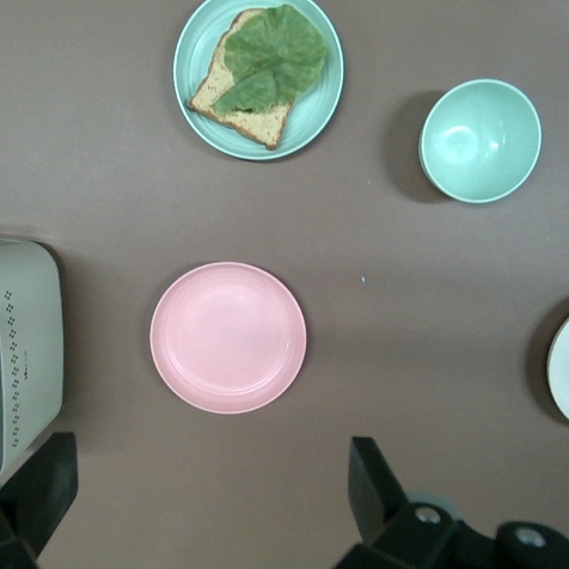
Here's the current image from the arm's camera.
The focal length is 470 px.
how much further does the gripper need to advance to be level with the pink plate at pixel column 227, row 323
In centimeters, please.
44.3
